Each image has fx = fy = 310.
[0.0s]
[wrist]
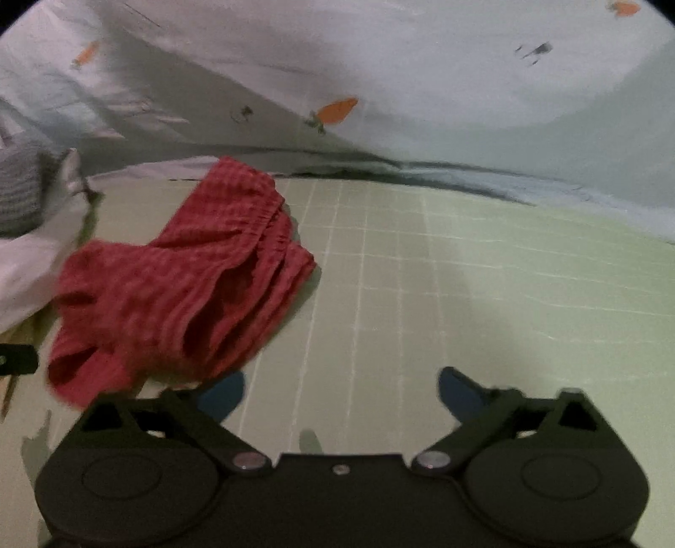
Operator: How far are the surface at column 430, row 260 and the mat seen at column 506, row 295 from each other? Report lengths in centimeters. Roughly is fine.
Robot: The distance is about 9 centimeters.
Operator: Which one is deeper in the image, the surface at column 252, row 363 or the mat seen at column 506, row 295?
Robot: the mat seen at column 506, row 295
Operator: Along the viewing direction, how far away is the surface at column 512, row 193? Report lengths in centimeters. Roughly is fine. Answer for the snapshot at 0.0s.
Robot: The depth is 41 centimeters.
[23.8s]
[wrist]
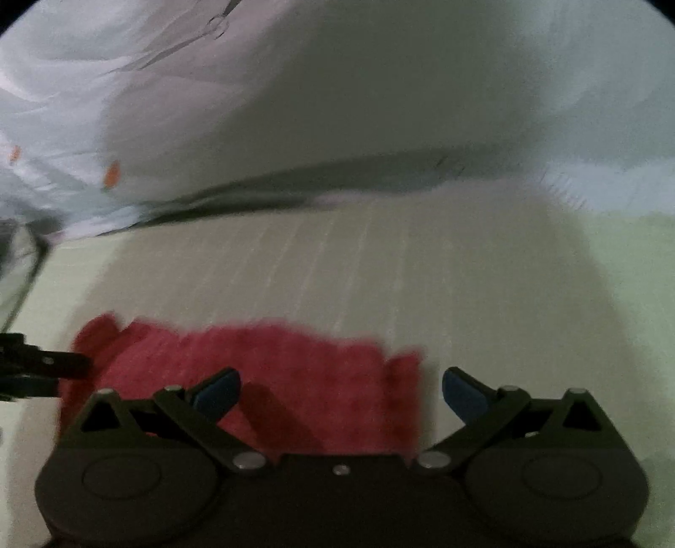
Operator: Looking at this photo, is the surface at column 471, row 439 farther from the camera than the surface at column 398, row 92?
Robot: No.
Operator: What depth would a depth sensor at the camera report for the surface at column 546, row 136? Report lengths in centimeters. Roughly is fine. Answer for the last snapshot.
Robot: Looks like 23 centimeters.
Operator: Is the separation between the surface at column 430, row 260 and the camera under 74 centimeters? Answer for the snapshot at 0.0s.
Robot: Yes.
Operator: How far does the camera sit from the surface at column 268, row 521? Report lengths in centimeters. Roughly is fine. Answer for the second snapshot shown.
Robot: Maybe 4 centimeters.
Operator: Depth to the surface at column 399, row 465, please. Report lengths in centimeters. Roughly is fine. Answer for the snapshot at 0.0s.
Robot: Roughly 5 centimeters from the viewpoint.
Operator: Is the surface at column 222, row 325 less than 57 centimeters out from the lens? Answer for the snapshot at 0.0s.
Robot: Yes.
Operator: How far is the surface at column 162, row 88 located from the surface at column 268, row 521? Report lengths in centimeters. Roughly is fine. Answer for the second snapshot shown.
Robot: The distance is about 38 centimeters.
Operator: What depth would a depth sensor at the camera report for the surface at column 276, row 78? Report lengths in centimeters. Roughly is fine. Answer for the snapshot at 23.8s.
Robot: Close to 23 centimeters.
